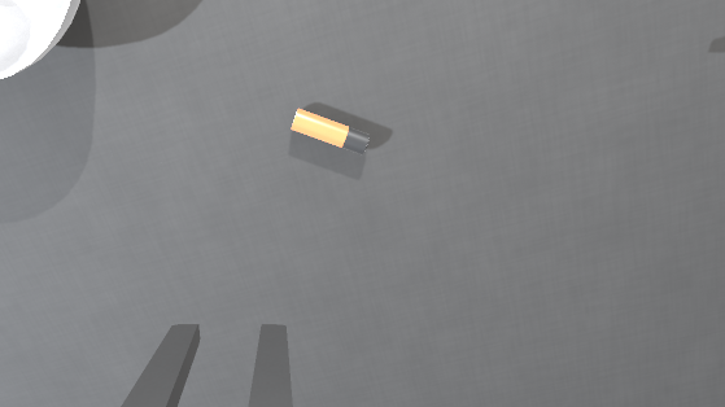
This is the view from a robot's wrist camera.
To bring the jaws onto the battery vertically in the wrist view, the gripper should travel 2.2 cm up.
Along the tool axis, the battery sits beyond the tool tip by 17.6 cm.
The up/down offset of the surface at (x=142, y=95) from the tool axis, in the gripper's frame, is 4.2 cm up.
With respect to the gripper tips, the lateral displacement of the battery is 3.7 cm right.
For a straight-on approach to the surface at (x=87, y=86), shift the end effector 12.3 cm left and 4.8 cm up.
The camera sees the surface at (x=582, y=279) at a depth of 32.2 cm.
